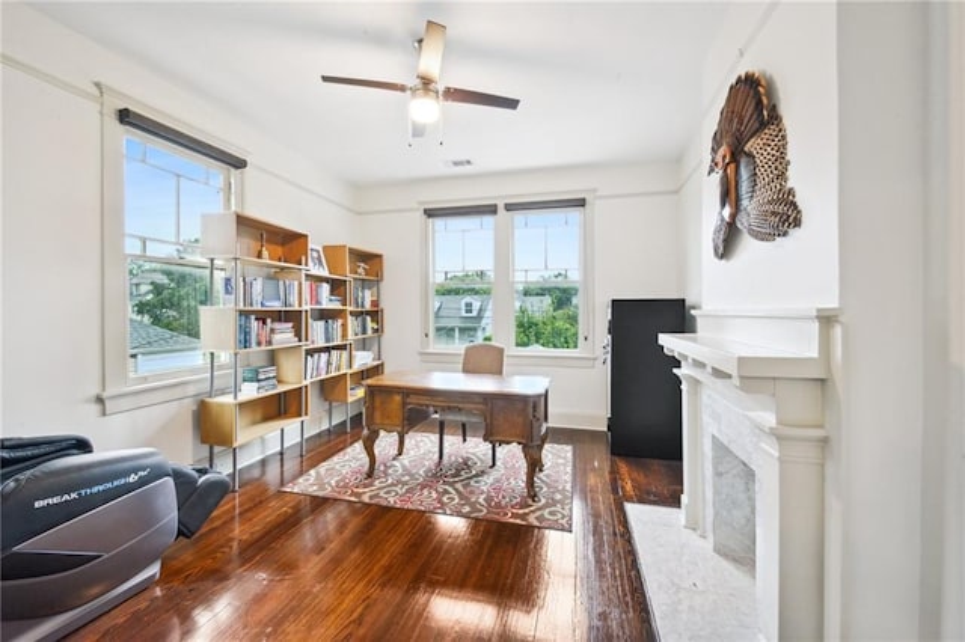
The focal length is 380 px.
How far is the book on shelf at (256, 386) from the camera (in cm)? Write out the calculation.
Edge pixels: (240, 389), (277, 385)
Actual span: about 28.8 cm
Apparent span = sqrt((277 - 240)^2 + (389 - 385)^2) = 37 px
Distance from the camera = focal length * actual span / apparent span = 380 * 28.8 / 37 = 295.8 cm
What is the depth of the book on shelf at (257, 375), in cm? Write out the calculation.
Edge pixels: (242, 375), (276, 372)
Actual span: about 27.8 cm
Apparent span = sqrt((276 - 242)^2 + (375 - 372)^2) = 34 px
Distance from the camera = focal length * actual span / apparent span = 380 * 27.8 / 34 = 310.7 cm
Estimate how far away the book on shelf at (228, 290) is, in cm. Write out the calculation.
Edge pixels: (227, 274), (228, 305)
Actual span: about 22.6 cm
Apparent span = sqrt((228 - 227)^2 + (305 - 274)^2) = 31 px
Distance from the camera = focal length * actual span / apparent span = 380 * 22.6 / 31 = 277.0 cm
